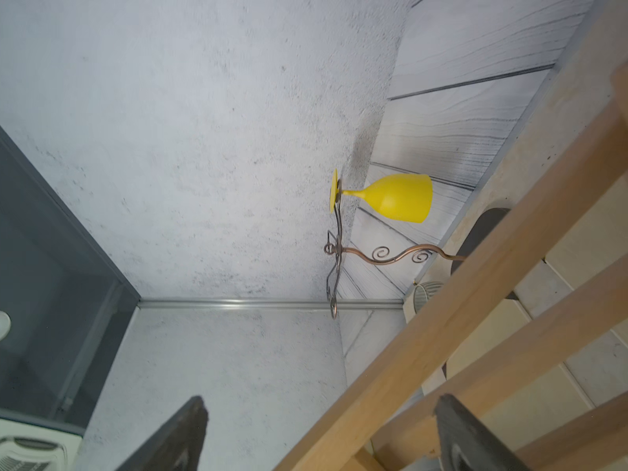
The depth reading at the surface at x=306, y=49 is 418 millimeters.
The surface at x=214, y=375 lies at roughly 793 millimeters from the camera.
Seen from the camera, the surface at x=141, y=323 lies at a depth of 880 millimeters.
